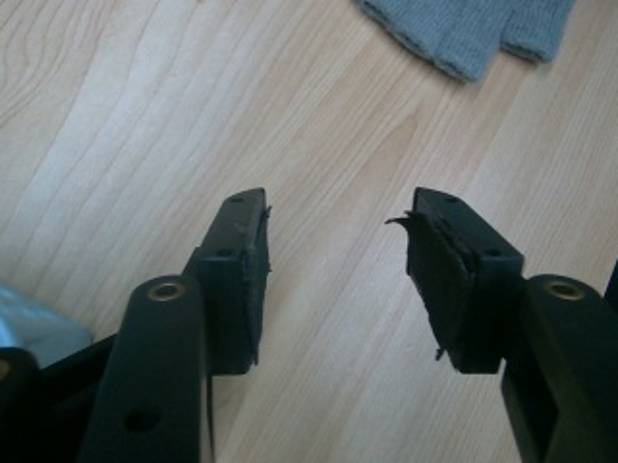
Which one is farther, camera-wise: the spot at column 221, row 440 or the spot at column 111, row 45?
the spot at column 111, row 45
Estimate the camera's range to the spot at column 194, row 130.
17.9 centimetres
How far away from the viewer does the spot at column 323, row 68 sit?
19.6 centimetres
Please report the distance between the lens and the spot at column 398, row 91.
20.0 centimetres
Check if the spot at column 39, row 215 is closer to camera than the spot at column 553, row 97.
yes
